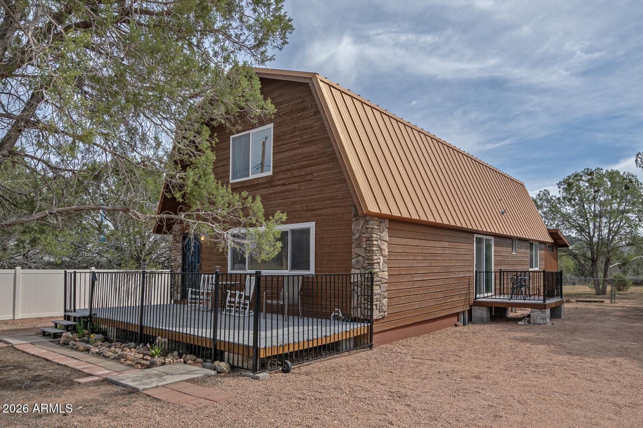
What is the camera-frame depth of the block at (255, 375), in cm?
582.0
